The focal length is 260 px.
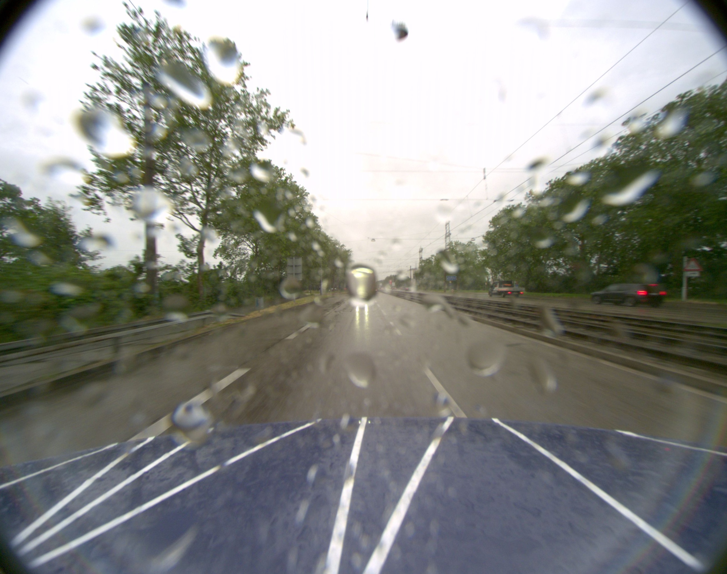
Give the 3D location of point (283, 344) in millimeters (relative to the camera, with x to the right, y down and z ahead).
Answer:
(-2413, 1638, 7617)

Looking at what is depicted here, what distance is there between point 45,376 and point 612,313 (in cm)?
1817

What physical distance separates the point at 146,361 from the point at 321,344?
431 cm

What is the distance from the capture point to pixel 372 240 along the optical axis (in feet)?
112

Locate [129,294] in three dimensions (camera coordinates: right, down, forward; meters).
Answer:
(-11.76, 0.26, 12.72)

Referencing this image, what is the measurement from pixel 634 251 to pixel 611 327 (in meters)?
25.9

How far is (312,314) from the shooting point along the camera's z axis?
54.1ft

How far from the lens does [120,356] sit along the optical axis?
655cm

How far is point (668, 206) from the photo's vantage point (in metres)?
20.2

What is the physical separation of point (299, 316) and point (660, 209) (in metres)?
30.3

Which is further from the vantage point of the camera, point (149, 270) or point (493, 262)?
point (493, 262)

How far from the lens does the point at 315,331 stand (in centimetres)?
1003

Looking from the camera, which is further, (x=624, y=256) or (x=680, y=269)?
(x=624, y=256)

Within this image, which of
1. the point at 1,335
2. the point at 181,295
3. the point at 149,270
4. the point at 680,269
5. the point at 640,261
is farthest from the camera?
the point at 640,261

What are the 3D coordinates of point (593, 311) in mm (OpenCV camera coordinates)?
(10934, 1017, 12199)

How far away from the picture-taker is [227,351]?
7056 mm

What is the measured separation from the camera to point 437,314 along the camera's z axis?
13.1 metres

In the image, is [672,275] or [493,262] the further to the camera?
[493,262]

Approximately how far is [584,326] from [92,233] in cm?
2604

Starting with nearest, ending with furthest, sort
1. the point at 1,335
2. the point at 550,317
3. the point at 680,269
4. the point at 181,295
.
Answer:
1. the point at 1,335
2. the point at 550,317
3. the point at 181,295
4. the point at 680,269

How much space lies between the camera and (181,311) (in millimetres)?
14939

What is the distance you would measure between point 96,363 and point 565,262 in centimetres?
5012

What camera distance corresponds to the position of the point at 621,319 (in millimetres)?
9965
